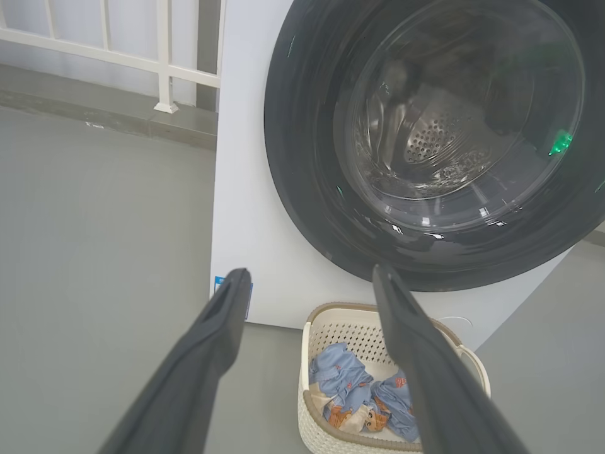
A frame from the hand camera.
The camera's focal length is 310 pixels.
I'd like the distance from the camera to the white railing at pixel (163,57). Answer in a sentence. It's roughly 955 millimeters from the lens.
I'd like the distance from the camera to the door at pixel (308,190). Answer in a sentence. It's roughly 398 millimeters from the lens.
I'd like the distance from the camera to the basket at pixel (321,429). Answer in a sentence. It's roughly 381 millimeters from the lens.
